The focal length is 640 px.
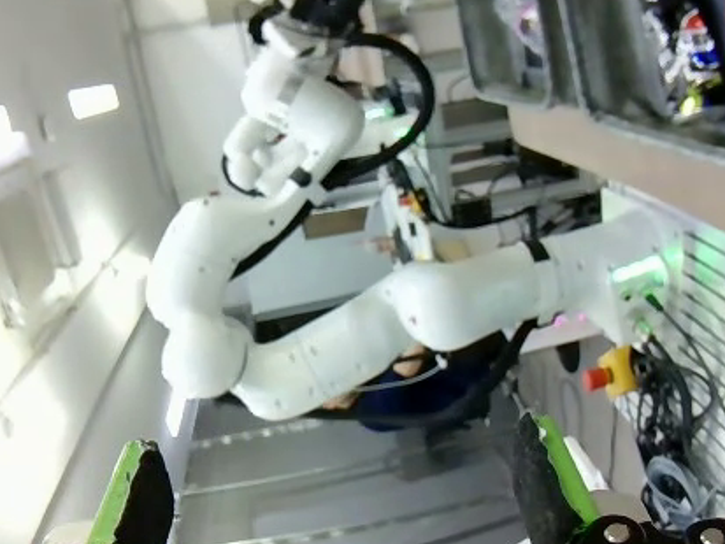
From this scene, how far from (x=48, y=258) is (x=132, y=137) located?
1941 millimetres

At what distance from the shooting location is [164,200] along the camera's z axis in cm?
521.5

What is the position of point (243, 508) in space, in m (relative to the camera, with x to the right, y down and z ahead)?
(-0.754, 1.523, 3.906)

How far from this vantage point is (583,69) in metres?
0.557

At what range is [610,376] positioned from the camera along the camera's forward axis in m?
1.020

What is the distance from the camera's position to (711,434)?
790 millimetres

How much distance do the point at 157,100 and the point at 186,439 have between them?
2883 millimetres

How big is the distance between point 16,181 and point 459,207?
6.910 ft

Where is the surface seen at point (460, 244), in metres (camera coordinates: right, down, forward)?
(0.385, -0.106, 2.495)

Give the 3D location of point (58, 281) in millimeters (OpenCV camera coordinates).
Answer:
(-1572, 49, 3086)

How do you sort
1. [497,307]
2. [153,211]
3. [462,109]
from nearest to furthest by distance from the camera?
[497,307] → [462,109] → [153,211]

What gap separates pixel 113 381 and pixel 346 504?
5.443 ft

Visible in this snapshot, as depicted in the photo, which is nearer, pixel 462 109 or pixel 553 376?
pixel 462 109

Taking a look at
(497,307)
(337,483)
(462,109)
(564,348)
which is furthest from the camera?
(337,483)

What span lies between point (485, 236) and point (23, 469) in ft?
7.070

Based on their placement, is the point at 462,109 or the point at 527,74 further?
the point at 462,109

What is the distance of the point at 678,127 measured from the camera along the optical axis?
485 millimetres

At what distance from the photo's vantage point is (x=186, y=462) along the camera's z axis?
4222 millimetres

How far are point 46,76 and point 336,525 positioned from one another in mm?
3225

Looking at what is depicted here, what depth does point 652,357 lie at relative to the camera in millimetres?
889

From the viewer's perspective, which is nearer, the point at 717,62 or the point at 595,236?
the point at 717,62

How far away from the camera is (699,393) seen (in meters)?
0.815

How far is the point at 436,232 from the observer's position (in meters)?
2.454
